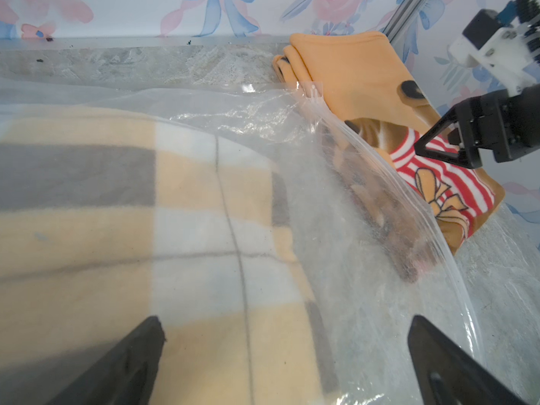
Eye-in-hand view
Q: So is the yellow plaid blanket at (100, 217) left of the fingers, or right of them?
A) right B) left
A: B) left
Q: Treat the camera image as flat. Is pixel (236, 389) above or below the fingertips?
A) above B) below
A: B) below
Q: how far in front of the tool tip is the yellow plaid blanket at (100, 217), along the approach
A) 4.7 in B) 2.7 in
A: B) 2.7 in
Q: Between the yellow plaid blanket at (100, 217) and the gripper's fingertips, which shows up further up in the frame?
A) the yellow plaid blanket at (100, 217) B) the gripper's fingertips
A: A) the yellow plaid blanket at (100, 217)
